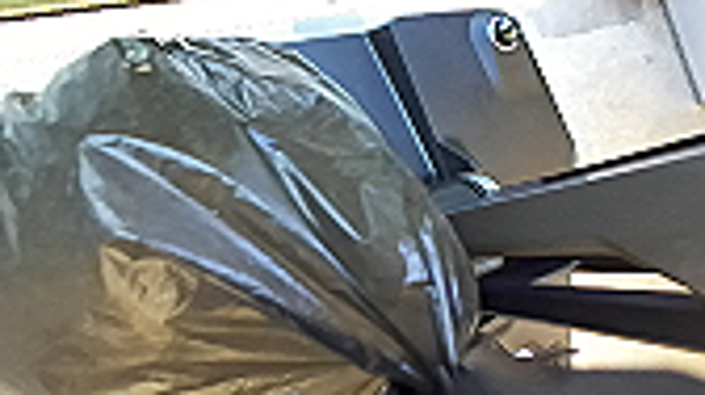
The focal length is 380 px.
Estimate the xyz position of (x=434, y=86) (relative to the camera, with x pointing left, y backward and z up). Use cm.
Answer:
(-11.4, -52.8, 15.5)

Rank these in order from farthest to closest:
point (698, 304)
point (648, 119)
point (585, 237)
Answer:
point (648, 119) → point (585, 237) → point (698, 304)

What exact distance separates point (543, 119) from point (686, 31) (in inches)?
42.73

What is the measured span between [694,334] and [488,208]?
105mm

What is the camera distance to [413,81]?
51.7 centimetres

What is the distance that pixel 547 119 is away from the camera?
1.916 feet

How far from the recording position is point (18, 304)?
6.72 inches

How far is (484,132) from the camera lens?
0.536m

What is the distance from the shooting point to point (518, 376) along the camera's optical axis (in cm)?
7.9

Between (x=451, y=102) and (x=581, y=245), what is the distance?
14.54 inches

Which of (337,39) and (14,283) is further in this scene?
(337,39)

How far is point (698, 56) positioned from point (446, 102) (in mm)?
1247

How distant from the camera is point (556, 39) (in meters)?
1.029

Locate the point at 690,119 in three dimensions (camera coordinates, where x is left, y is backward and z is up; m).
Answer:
(-1.058, -1.189, 0.244)

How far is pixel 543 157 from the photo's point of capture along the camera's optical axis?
56.9 centimetres

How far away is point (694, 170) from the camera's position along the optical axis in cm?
14.5

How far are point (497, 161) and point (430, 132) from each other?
10.9 centimetres

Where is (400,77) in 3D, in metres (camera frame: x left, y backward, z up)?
(-0.067, -0.527, 0.166)

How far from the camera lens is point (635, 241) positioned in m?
0.173

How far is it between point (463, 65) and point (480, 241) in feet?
1.295

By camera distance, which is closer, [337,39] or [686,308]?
[686,308]

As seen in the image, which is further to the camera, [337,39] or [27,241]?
[337,39]

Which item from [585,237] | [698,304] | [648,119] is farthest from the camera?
[648,119]
